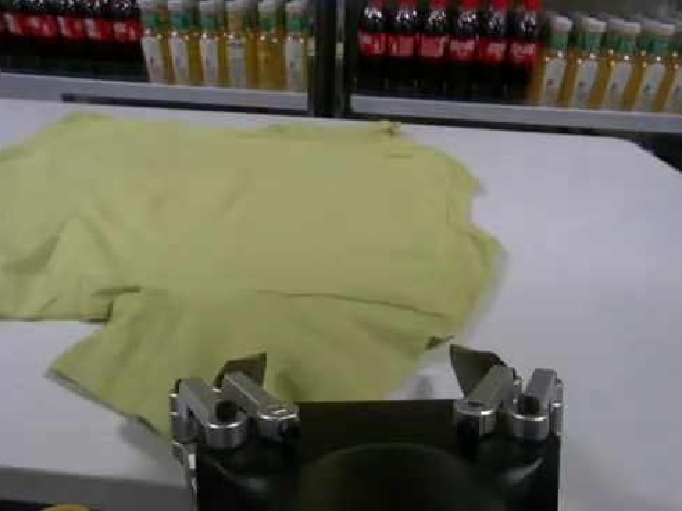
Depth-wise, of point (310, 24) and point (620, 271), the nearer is point (620, 271).
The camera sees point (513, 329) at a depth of 11.4 inches.
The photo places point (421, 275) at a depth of 13.1 inches.
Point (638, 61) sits 40.8 inches from the camera.
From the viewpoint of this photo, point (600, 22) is 40.1 inches away.
